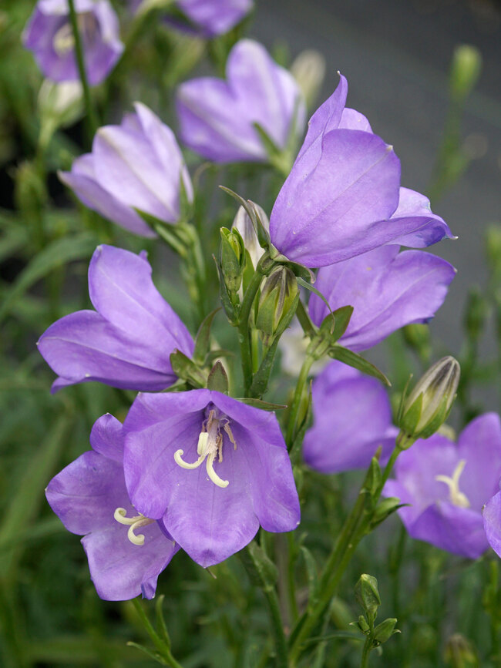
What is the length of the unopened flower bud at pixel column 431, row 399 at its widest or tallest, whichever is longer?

1.9 centimetres

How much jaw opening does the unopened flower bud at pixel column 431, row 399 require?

0.9 centimetres

